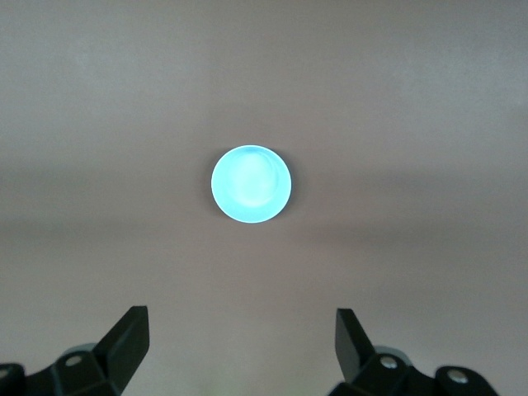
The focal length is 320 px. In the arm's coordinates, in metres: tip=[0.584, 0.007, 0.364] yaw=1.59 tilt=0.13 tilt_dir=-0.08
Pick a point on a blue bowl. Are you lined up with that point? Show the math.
Blue bowl: pixel (252, 184)
Going straight down, the gripper lands at: (259, 181)
Error right in the image ≈ -0.012 m
Error up in the image ≈ -0.006 m
Image right, in the arm's axes = (cos(yaw), sin(yaw)) = (cos(1.59), sin(1.59)) = (-0.019, 1.000)
Image up, in the arm's axes = (-sin(yaw), cos(yaw)) = (-1.000, -0.019)
Move = error right × image right + error up × image up = -0.012 × (-0.019, 1.000) + (-0.006) × (-1.000, -0.019) = (0.006, -0.012) m
Target = tip + move = (0.584, 0.007) + (0.006, -0.012) = (0.590, -0.005) m
Distance to move = √(0.006² + (-0.012)²) = 0.013 m
Lined up (within 0.02 m)? 0.013 < 0.02, so yes
